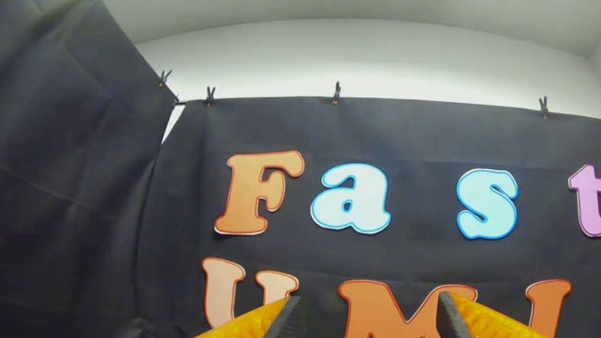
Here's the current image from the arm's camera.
How far from the camera would you say the surface at (x=331, y=161) is?
(1) 1838 millimetres
(2) 852 millimetres
(2) 852 millimetres
Estimate the distance that separates the surface at (x=529, y=336) and the surface at (x=405, y=305).
(1) 905 millimetres
(2) 599 millimetres
(3) 262 millimetres
(4) 396 millimetres
(2) 599 millimetres
From the camera, how far is the surface at (x=529, y=336)?
(1) 61 millimetres
(2) 128 millimetres
(1) 61 millimetres
What's the range from the camera to the surface at (x=420, y=198)?
(1) 1094 millimetres
(2) 679 millimetres
(2) 679 millimetres
Please report the distance between the lens and the surface at (x=470, y=130).
(1) 2370 millimetres
(2) 712 millimetres
(3) 1299 millimetres
(2) 712 millimetres
Which is the closer of the two, the surface at (x=444, y=230) or the surface at (x=369, y=199)?
(1) the surface at (x=444, y=230)
(2) the surface at (x=369, y=199)
(1) the surface at (x=444, y=230)
What's the depth to the surface at (x=405, y=305)?
(1) 132 millimetres
(2) 272 millimetres
(3) 562 millimetres
(3) 562 millimetres
